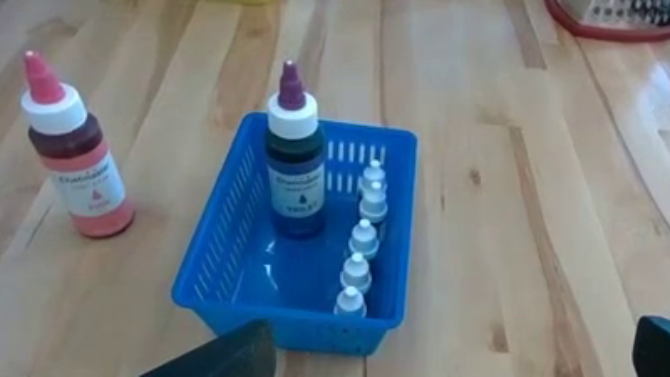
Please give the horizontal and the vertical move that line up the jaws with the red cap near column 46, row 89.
Left: 0.201 m and up: 0.039 m
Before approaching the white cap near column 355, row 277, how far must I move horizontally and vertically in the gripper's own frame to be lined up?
Left: 0.044 m and down: 0.059 m
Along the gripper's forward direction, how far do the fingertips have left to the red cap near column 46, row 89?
0.193 m
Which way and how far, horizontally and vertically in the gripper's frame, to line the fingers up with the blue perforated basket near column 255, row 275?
Left: 0.112 m and down: 0.075 m
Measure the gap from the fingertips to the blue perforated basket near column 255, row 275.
0.258 m
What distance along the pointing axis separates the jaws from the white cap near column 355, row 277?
0.180 m
